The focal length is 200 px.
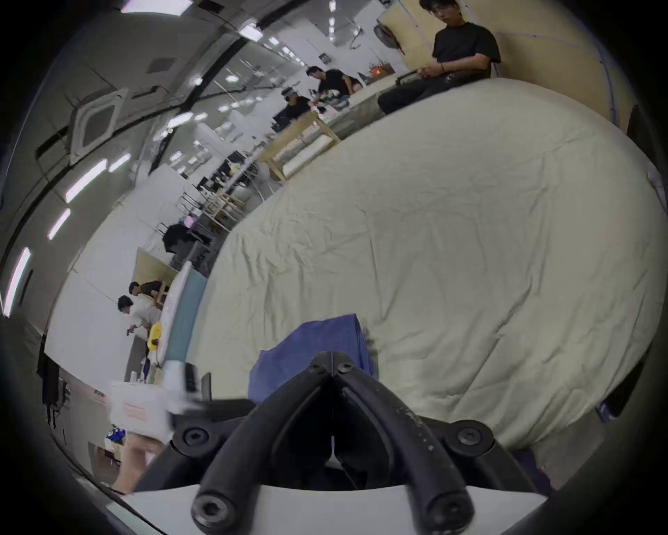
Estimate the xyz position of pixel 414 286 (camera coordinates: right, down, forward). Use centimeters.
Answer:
(12.7, 2.9, 29.3)

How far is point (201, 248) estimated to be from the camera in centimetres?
308.3

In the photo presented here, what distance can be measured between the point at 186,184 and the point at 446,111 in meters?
7.049

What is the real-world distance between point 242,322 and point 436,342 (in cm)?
53.5

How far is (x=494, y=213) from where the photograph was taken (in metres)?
0.253

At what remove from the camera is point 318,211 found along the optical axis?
0.598 meters

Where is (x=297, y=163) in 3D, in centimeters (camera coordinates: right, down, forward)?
(-27.3, -78.5, 134.4)

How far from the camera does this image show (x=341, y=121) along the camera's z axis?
4.995 ft

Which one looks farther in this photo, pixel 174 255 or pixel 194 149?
pixel 194 149

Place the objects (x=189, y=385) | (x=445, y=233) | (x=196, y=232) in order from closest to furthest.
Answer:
(x=189, y=385)
(x=445, y=233)
(x=196, y=232)

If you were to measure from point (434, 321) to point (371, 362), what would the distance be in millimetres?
107

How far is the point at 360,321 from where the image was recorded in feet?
1.053

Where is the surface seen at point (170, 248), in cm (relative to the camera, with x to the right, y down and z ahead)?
(-301.2, -35.2, 281.5)

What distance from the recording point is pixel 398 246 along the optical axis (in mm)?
351

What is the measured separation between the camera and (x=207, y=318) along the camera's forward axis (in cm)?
76.1

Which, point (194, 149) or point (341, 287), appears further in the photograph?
point (194, 149)

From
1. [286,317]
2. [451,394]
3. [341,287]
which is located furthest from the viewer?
[286,317]

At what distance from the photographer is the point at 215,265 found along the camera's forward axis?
1076 millimetres

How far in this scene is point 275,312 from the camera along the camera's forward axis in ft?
1.547

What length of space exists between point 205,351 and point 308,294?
562 millimetres

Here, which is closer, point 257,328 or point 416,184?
point 416,184

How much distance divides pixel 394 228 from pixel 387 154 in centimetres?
33.4

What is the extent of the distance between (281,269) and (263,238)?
0.294 meters
